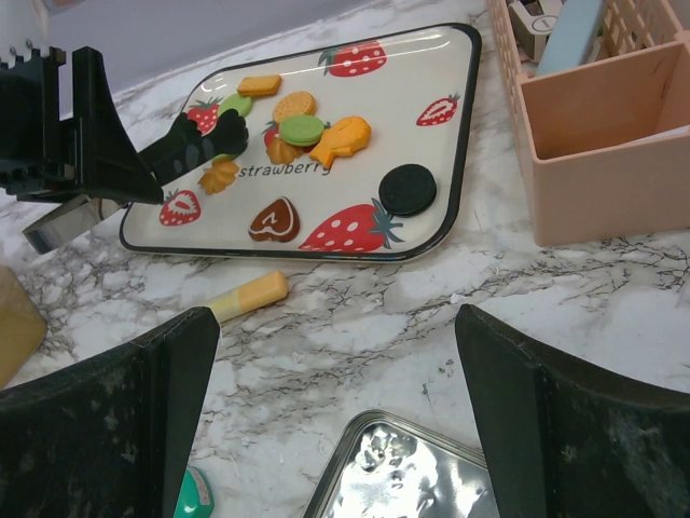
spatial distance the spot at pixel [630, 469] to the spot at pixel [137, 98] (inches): 28.2
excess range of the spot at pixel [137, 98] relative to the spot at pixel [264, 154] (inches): 7.2
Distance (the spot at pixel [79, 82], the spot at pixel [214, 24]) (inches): 13.3
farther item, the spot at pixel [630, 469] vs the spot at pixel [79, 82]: spot at pixel [79, 82]
